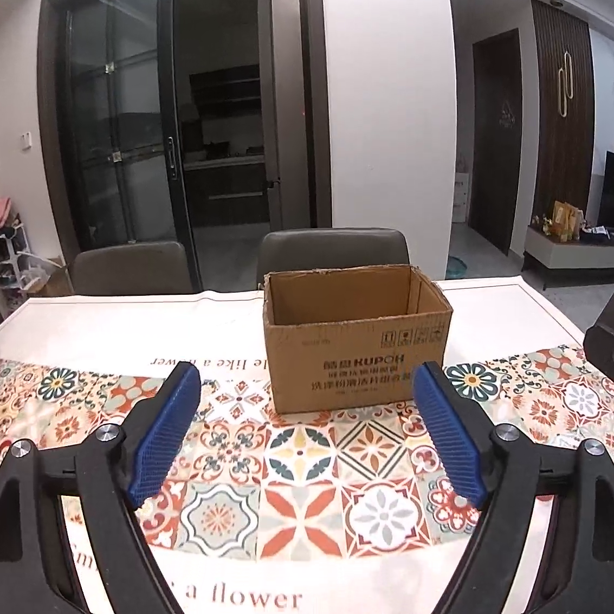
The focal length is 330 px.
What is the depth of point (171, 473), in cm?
34.5
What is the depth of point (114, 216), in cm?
164.7
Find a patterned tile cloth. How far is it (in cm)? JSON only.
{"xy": [257, 483], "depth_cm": 34.1}
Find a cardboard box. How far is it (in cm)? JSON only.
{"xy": [348, 336], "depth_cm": 38.5}
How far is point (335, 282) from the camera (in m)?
0.52
